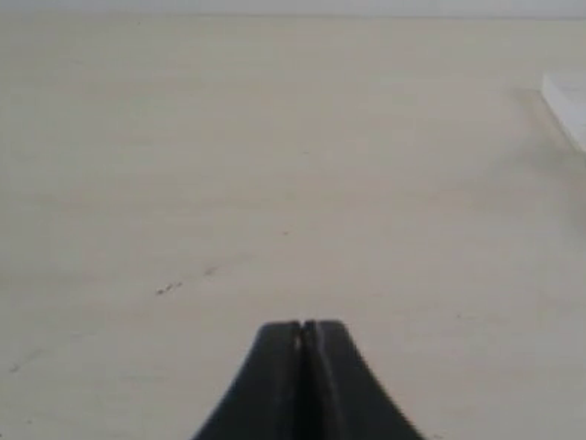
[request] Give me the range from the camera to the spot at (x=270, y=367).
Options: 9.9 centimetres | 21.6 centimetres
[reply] 9.9 centimetres
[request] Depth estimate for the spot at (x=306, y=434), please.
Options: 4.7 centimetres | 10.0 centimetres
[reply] 10.0 centimetres
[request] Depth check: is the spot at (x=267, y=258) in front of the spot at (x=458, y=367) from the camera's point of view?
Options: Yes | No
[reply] No
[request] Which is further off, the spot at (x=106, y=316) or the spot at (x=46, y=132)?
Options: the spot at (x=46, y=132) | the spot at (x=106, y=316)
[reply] the spot at (x=46, y=132)
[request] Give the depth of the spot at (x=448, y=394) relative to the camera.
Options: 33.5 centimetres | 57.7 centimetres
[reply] 33.5 centimetres
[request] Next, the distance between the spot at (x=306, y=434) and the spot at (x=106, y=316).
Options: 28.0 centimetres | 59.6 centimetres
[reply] 28.0 centimetres
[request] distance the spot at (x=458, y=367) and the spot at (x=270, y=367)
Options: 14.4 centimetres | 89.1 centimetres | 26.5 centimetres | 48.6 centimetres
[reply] 26.5 centimetres
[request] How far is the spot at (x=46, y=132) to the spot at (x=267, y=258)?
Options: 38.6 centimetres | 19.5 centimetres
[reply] 19.5 centimetres
